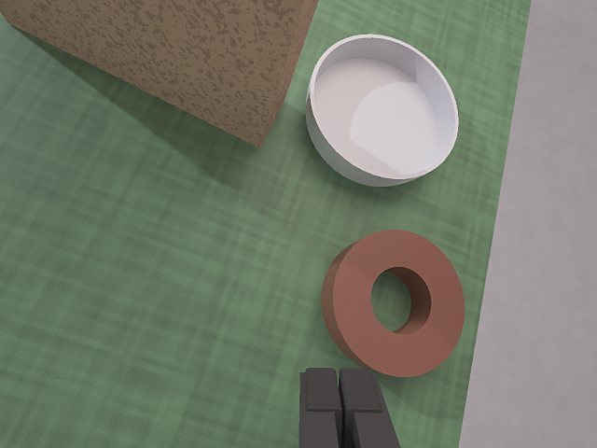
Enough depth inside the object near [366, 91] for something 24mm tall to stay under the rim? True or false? False.
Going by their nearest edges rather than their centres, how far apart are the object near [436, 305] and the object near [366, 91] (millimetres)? 27mm.
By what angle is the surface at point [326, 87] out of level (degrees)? 0°.
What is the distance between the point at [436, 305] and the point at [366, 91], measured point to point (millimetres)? 128mm.
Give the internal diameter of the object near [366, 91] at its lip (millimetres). 84mm.
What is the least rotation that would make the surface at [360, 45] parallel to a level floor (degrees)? 86°.
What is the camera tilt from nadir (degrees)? 19°.
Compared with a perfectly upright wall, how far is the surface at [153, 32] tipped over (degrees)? 0°.
